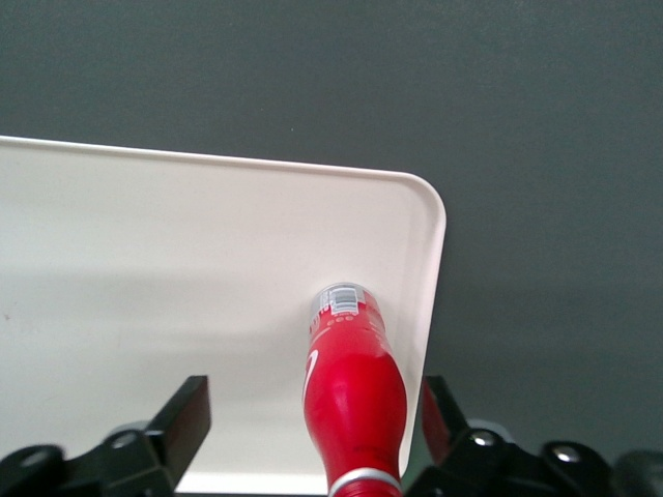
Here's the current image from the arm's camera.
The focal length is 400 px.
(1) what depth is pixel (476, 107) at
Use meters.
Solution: 0.272 m.
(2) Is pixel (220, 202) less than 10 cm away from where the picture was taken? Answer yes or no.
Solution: No.
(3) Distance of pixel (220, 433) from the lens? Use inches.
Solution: 12.6 in.
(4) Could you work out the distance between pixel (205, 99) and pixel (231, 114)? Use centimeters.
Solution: 1.9 cm.
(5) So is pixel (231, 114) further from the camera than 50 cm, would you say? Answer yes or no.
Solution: No.
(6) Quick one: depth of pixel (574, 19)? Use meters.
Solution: 0.261 m.
